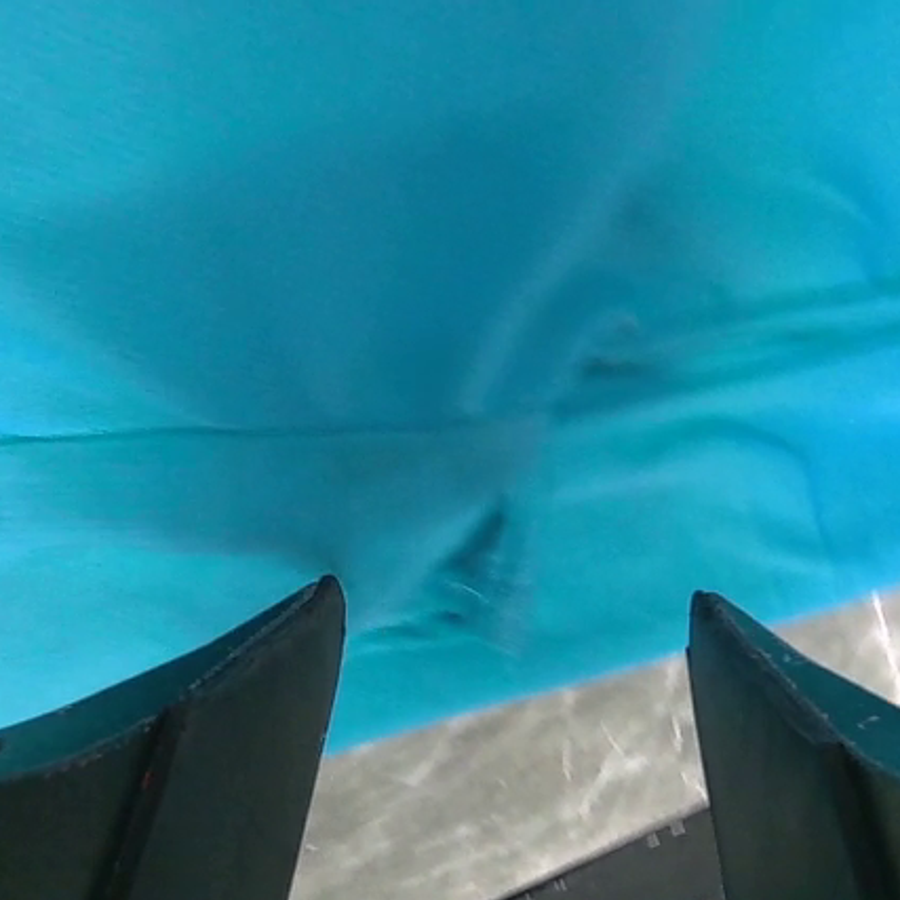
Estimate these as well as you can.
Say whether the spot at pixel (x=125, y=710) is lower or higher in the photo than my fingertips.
lower
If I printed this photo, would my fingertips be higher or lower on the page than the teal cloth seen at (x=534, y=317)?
lower
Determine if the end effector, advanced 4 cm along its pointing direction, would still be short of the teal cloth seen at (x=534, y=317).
yes
